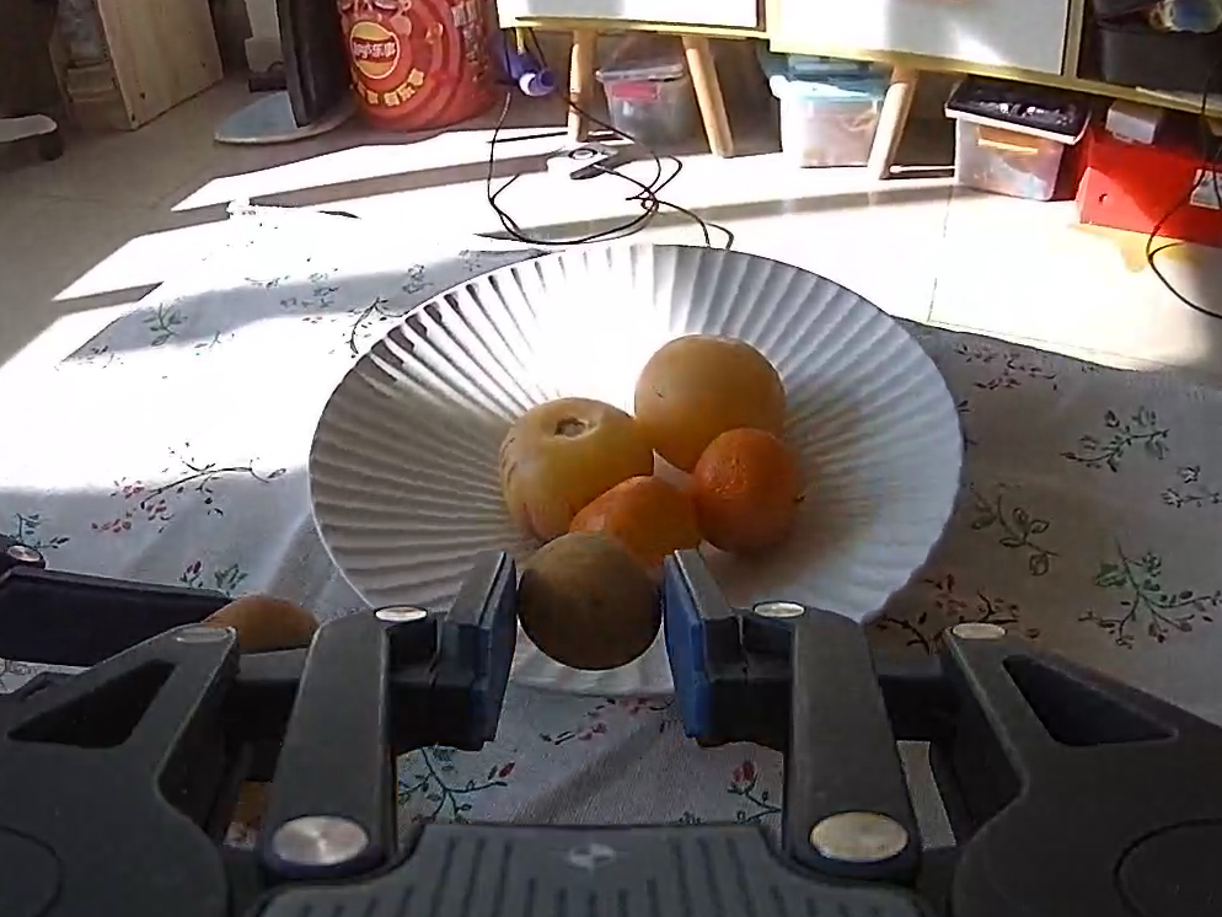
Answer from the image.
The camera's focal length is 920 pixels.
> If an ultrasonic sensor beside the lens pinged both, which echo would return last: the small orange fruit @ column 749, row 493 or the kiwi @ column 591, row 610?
the small orange fruit
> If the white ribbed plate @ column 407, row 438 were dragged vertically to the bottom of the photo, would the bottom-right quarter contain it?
no
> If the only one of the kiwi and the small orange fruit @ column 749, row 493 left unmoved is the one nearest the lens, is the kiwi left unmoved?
yes
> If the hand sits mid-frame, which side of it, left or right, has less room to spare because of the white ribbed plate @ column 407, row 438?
left
